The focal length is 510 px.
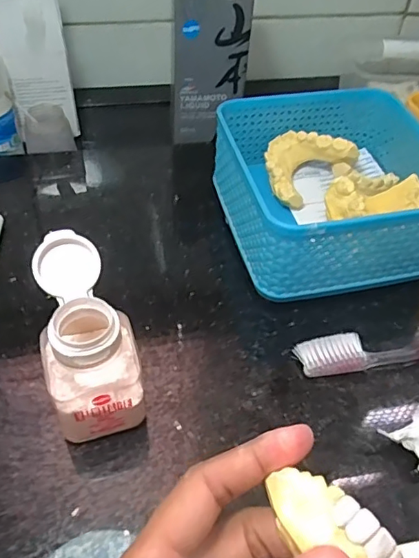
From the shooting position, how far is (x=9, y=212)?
35.0cm

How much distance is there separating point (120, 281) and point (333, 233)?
0.13 m

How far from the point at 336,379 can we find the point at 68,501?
146mm

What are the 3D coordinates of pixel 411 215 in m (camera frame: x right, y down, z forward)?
(0.110, -0.034, 0.280)

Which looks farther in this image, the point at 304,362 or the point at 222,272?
the point at 222,272

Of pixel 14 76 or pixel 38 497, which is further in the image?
pixel 14 76

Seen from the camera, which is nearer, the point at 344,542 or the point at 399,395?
the point at 344,542

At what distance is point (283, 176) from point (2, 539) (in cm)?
26.2

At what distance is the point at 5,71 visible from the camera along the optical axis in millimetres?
381

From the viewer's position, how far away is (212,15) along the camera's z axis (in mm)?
344

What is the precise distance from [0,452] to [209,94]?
28.2 centimetres

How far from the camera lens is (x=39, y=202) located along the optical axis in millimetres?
361

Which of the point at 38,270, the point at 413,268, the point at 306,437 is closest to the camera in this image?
the point at 306,437

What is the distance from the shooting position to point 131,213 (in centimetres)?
36.1

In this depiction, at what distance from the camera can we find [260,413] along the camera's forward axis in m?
0.26

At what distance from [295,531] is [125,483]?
0.326 feet

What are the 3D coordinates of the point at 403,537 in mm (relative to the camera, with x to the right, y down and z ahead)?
(84, 113, 228)

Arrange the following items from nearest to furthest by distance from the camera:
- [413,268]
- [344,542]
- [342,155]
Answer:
1. [344,542]
2. [413,268]
3. [342,155]

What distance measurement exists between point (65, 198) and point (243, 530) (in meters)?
0.26

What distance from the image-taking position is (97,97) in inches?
18.99

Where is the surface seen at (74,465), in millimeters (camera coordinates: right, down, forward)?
(-63, 87, 243)

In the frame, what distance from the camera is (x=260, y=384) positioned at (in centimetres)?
27.7

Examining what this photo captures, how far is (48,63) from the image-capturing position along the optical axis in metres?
0.39
